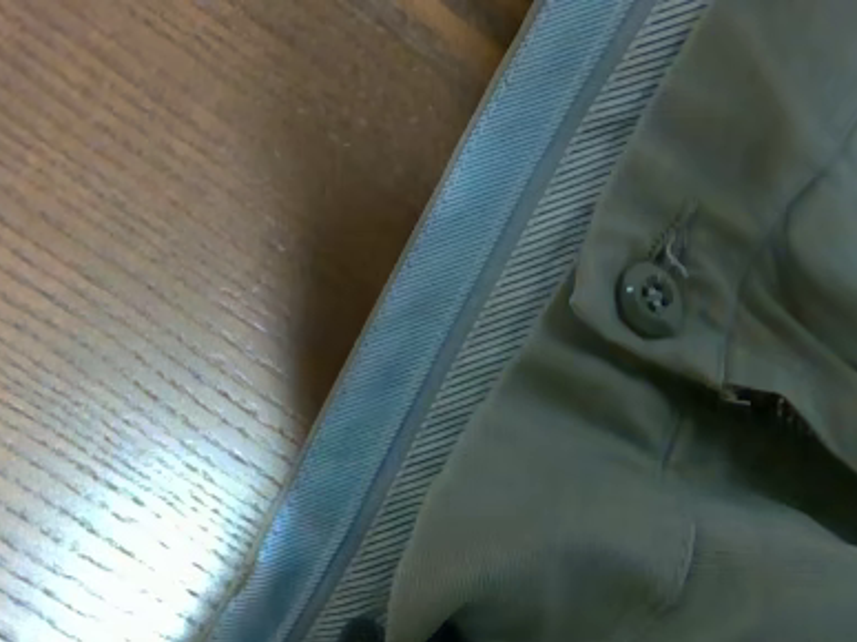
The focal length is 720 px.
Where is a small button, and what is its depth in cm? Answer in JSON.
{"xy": [649, 295], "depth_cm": 14.4}
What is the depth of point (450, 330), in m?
0.13
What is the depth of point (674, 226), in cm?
14.3
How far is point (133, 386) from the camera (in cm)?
14.8
